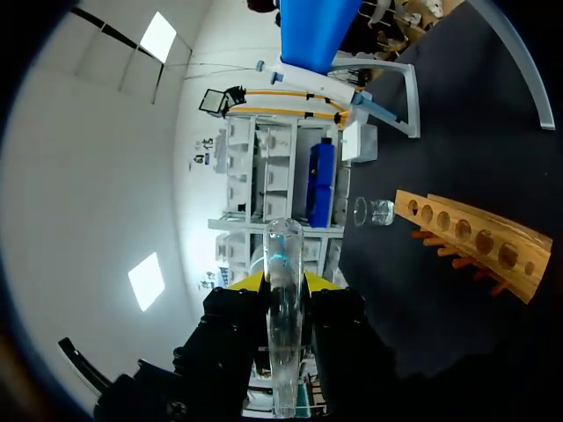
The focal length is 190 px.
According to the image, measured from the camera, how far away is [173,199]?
7.891 ft

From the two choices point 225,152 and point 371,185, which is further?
point 225,152

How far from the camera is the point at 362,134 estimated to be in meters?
0.44

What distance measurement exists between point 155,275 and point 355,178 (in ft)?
8.38

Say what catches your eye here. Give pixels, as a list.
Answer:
- clear glass test tube (283, 251)

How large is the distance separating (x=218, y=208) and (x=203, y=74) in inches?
79.63

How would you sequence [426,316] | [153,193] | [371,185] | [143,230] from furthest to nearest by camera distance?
[153,193] > [143,230] > [371,185] > [426,316]

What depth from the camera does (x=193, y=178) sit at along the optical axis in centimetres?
234.1

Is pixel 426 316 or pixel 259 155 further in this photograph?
pixel 259 155

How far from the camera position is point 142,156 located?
161.3 centimetres

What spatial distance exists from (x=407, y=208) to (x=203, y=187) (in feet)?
8.28

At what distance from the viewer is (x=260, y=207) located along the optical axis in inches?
91.03

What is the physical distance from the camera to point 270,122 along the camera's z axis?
2013 millimetres

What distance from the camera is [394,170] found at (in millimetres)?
372

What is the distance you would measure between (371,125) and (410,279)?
1.314 ft

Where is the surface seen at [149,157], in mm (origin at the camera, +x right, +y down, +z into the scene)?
(-1639, -581, 1742)

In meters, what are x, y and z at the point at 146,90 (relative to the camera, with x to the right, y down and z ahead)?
(-1.586, -1.316, 1.358)

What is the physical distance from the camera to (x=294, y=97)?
2.09 m
